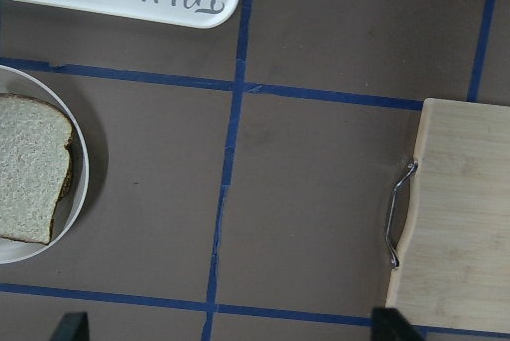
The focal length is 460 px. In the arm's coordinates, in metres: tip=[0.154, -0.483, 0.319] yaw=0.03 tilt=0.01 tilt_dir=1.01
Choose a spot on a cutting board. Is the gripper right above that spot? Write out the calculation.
Cutting board: at (451, 282)
Spot straight below the gripper: (203, 177)
Offset right in the picture ~ 0.255 m
Offset up in the picture ~ -0.115 m
Picture right, in the arm's axes = (cos(yaw), sin(yaw)) = (cos(0.03), sin(0.03)) = (1.000, 0.030)
Picture up, in the arm's axes = (-sin(yaw), cos(yaw)) = (-0.030, 1.000)
Move = offset right * picture right + offset up * picture up = 0.255 * (1.000, 0.030) + (-0.115) * (-0.030, 1.000) = (0.258, -0.107) m
Target = tip + move = (0.154, -0.483) + (0.258, -0.107) = (0.412, -0.590) m
Length of the move = sqrt(0.258**2 + (-0.107)**2) = 0.279 m
Lined up (within 0.02 m)? 0.279 >= 0.02, so no
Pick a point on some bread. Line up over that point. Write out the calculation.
Bread: at (7, 175)
Spot straight below the gripper: (203, 177)
Offset right in the picture ~ -0.182 m
Offset up in the picture ~ 0.013 m
Picture right, in the arm's axes = (cos(yaw), sin(yaw)) = (cos(0.03), sin(0.03)) = (1.000, 0.030)
Picture up, in the arm's axes = (-sin(yaw), cos(yaw)) = (-0.030, 1.000)
Move = offset right * picture right + offset up * picture up = -0.182 * (1.000, 0.030) + 0.013 * (-0.030, 1.000) = (-0.182, 0.008) m
Target = tip + move = (0.154, -0.483) + (-0.182, 0.008) = (-0.028, -0.475) m
Length of the move = sqrt((-0.182)**2 + 0.008**2) = 0.182 m
Lined up to begin with (within 0.02 m)? 0.182 >= 0.02, so no
